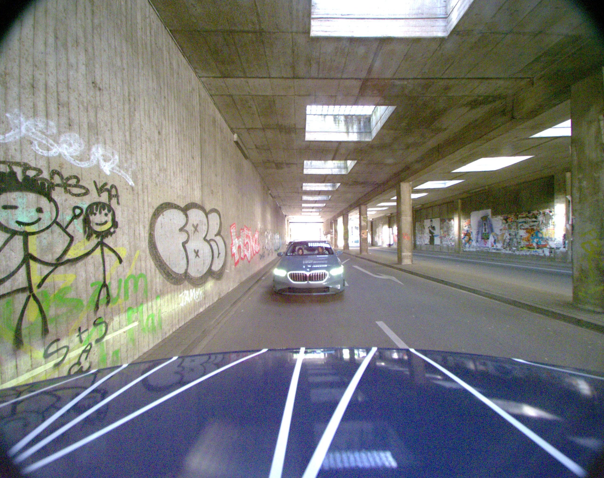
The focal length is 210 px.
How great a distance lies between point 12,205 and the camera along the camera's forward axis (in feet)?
5.11

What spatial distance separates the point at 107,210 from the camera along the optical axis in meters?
2.34

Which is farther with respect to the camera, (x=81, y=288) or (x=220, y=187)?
(x=220, y=187)

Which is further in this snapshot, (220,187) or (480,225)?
(480,225)

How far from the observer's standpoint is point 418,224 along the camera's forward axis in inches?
955

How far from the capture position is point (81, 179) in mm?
2087

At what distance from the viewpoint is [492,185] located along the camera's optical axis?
1426cm

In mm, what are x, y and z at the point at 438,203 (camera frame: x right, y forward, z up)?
(12896, 20147, 3616)

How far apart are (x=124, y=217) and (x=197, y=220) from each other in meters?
1.75

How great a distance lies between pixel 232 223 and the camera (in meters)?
6.60

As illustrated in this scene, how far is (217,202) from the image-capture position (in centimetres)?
547

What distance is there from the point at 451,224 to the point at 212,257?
821 inches

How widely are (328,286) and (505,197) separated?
51.9ft

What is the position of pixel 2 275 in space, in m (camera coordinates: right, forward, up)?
(-2.12, 1.50, -0.24)

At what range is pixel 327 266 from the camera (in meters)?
5.66

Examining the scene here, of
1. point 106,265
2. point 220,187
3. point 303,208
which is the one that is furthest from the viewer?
point 303,208

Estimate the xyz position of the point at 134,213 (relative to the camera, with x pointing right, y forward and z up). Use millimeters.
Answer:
(-2172, 2732, 354)

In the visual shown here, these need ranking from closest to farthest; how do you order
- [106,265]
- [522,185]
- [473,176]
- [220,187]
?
[106,265]
[220,187]
[473,176]
[522,185]

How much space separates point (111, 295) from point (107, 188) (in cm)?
119

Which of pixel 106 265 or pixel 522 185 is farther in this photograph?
pixel 522 185

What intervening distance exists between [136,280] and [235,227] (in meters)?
4.26

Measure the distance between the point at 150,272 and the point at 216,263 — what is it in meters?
2.29

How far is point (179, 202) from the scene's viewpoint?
12.4ft
